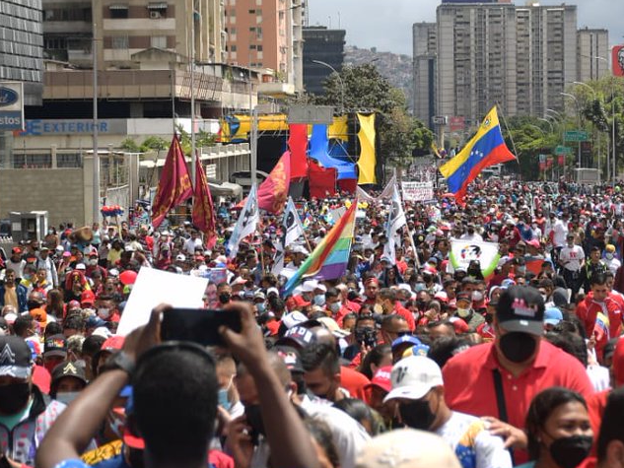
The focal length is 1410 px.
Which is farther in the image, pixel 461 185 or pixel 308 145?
pixel 308 145

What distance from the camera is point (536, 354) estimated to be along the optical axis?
6036 millimetres

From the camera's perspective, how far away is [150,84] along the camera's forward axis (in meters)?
79.2

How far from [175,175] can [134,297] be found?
2243cm

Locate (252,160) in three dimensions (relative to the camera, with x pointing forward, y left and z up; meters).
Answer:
(41.51, 1.73, 2.17)

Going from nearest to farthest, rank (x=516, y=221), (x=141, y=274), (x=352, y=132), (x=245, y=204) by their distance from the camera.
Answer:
(x=141, y=274) < (x=245, y=204) < (x=516, y=221) < (x=352, y=132)

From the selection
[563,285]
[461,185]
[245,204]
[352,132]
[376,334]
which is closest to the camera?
[376,334]

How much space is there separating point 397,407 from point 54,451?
202cm

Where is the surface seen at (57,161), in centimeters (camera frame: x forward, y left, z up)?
(6040, 1076, 310)

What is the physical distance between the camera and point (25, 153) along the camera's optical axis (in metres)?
64.6

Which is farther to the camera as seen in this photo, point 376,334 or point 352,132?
point 352,132

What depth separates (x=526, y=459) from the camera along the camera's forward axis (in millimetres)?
5325

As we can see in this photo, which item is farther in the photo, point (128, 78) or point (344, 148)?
point (128, 78)

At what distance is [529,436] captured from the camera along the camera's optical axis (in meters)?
4.65

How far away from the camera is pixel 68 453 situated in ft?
11.4

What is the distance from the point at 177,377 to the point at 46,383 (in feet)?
16.5

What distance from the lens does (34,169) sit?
156ft

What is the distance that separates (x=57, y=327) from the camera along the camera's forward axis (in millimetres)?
12554

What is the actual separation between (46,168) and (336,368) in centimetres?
4224

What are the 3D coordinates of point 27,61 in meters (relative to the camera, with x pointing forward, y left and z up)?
(68.25, 13.62, 8.26)

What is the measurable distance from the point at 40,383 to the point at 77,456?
4696 mm

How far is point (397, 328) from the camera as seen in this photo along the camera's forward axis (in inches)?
410

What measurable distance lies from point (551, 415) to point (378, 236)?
76.6ft
